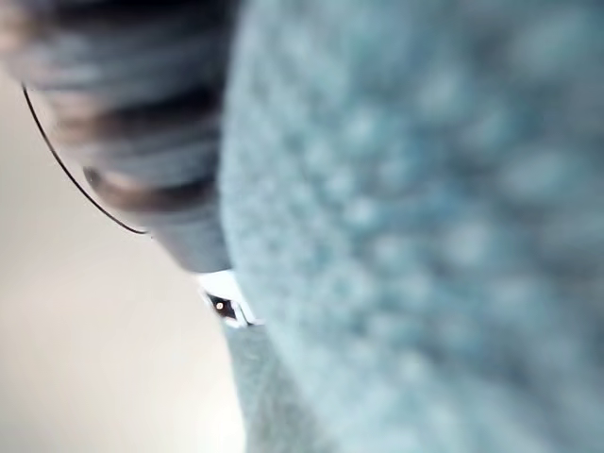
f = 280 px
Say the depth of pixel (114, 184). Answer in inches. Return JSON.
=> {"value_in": 2.9}
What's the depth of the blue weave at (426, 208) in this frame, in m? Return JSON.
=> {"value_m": 0.042}
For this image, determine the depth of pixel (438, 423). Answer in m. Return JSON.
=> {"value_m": 0.041}
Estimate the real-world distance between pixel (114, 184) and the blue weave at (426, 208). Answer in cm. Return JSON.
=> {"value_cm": 7.5}
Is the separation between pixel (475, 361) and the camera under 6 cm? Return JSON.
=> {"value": true}
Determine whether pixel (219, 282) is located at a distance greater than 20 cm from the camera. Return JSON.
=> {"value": false}
